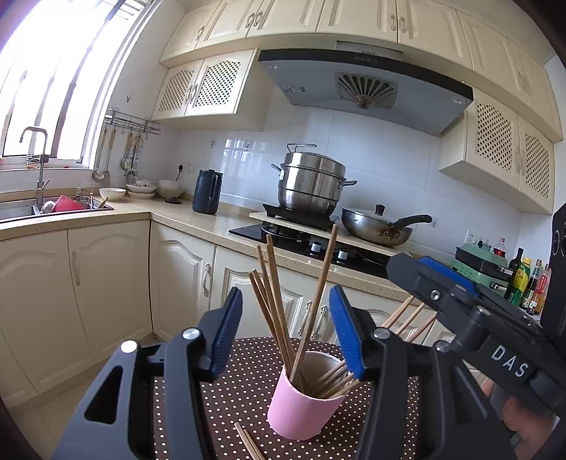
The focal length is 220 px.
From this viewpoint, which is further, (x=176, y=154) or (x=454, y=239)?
(x=176, y=154)

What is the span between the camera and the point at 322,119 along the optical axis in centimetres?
112.2

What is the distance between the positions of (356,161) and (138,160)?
140.9cm

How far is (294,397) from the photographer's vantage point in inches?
6.86

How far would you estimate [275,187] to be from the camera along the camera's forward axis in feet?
4.21

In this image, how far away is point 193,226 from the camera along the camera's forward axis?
78.1cm

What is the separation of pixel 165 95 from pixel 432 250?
6.428 feet

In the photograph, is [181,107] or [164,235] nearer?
[164,235]

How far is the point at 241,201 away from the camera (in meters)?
1.36

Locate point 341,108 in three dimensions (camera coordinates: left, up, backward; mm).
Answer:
(-322, 725, -1051)

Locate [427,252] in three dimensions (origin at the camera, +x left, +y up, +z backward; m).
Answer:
(-0.794, -0.088, -1.024)

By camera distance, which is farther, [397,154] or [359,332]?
[397,154]

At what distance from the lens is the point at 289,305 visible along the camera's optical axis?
2.312ft

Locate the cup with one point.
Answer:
(304, 407)

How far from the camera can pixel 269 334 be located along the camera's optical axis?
2.441ft

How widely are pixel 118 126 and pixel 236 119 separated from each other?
0.79 meters

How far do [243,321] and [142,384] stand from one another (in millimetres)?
783

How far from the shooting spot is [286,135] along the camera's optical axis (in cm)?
120.7
